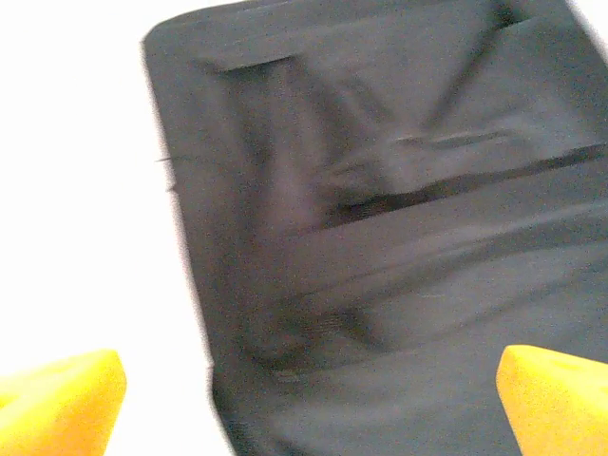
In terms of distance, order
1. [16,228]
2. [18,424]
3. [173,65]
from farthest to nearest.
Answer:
[16,228] → [173,65] → [18,424]

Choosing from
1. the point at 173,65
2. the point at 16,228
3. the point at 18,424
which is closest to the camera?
the point at 18,424

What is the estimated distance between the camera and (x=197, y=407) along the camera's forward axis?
0.892 ft

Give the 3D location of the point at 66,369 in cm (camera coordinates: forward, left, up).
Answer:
(8.1, 5.2, -3.1)

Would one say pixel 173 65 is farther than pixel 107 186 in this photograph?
No

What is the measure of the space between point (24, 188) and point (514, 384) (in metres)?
0.375

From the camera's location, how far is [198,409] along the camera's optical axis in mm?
271

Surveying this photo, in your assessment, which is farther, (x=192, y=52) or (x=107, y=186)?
(x=107, y=186)

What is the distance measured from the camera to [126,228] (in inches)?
12.15

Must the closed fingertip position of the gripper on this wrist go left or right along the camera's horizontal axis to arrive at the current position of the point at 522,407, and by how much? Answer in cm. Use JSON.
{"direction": "right", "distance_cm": 4.8}

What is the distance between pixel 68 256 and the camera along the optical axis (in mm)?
300

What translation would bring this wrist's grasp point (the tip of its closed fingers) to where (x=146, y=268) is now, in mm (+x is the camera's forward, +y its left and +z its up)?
(206, 128, 2)

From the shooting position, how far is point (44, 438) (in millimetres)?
68

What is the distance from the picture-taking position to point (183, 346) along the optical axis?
284mm

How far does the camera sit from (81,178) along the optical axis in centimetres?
32.0

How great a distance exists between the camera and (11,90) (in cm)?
34.3

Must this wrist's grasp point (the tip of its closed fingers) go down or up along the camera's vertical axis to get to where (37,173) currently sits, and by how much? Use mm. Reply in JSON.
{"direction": "up", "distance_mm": 82}

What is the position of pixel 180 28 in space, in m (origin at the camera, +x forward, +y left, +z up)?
(0.253, 0.084, 0.136)

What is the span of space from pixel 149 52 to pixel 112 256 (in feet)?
0.523

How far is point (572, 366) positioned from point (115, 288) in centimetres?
29.9

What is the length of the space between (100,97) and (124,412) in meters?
0.273

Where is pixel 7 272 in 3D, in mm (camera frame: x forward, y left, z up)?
(295, 237, -36)

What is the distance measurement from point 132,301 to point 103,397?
22.4 centimetres

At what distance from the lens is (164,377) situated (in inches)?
10.90

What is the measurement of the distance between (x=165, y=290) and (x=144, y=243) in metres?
0.043

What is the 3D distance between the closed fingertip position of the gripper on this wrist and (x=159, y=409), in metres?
0.230
